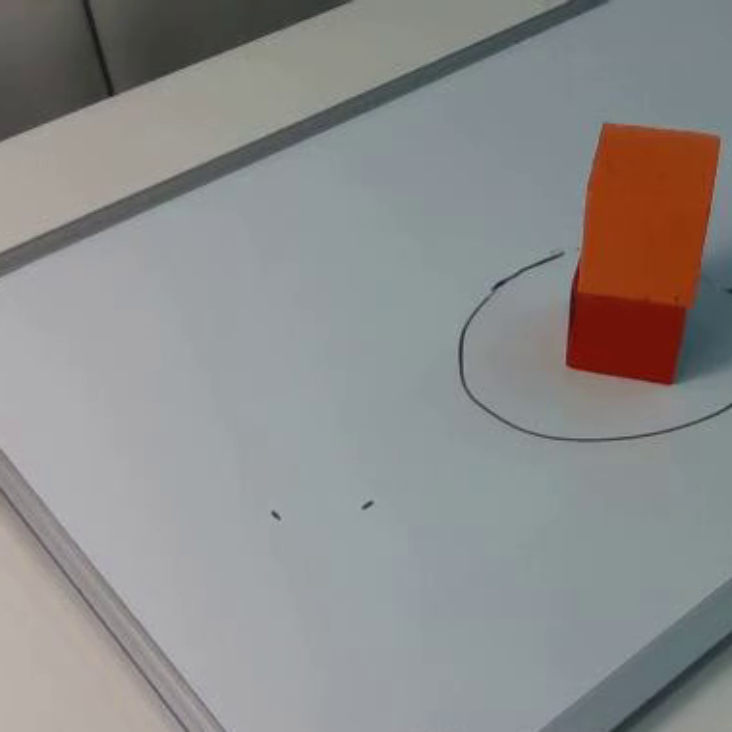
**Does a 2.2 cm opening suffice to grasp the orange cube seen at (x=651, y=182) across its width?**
No

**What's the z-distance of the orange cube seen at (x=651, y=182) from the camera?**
Approximately 48 cm.

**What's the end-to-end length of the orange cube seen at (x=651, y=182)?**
It comes to about 11 cm.

